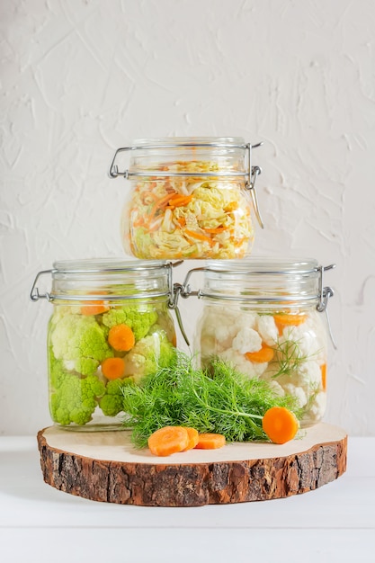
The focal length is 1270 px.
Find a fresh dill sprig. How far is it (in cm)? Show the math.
Pixel: (200, 402)
Edges: (124, 400), (295, 404)
Span in pixels = √((295 − 124)² + (404 − 400)²) = 171 px
True span ≈ 13.8 cm
Depth = focal length × true span / span in pixels = 1270 × 13.8 / 171 = 102.5 cm
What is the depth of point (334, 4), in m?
1.21
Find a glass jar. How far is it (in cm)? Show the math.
Pixel: (104, 336)
Edges: (75, 428), (128, 263)
Span in pixels = √((128 − 75)² + (428 − 263)²) = 173 px
True span ≈ 14.4 cm
Depth = focal length × true span / span in pixels = 1270 × 14.4 / 173 = 105.7 cm
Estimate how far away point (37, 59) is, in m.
1.20
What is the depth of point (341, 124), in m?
1.21
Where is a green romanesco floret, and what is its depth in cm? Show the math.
Pixel: (79, 343)
Edges: (58, 321), (98, 365)
Span in pixels = √((98 − 58)² + (365 − 321)²) = 59 px
True span ≈ 4.9 cm
Depth = focal length × true span / span in pixels = 1270 × 4.9 / 59 = 105.5 cm
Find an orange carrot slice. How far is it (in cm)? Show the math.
Pixel: (168, 441)
Edges: (148, 446), (187, 435)
Span in pixels = √((187 − 148)² + (446 − 435)²) = 41 px
True span ≈ 3.1 cm
Depth = focal length × true span / span in pixels = 1270 × 3.1 / 41 = 96.0 cm
